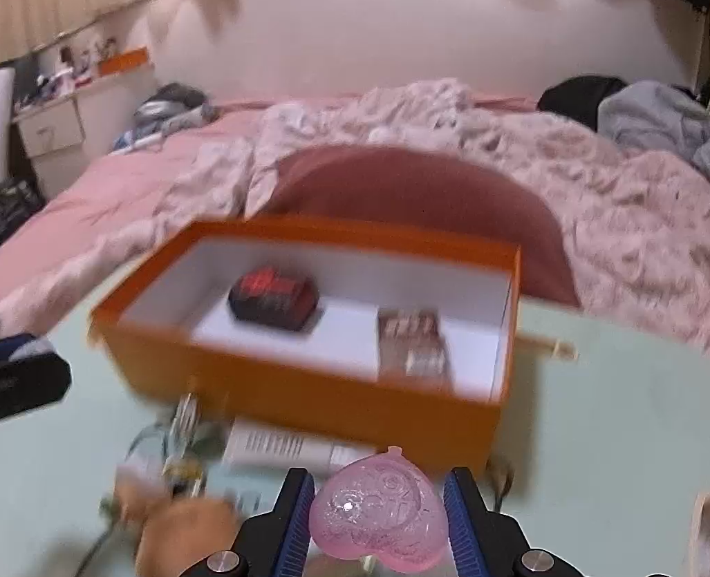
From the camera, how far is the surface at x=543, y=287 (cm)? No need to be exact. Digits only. 32
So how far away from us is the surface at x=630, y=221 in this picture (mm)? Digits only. 526
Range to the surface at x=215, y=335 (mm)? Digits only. 301
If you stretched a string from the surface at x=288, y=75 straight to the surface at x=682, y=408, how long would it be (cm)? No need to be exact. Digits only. 145
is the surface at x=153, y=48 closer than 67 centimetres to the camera Nope
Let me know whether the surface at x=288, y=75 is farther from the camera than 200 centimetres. Nope
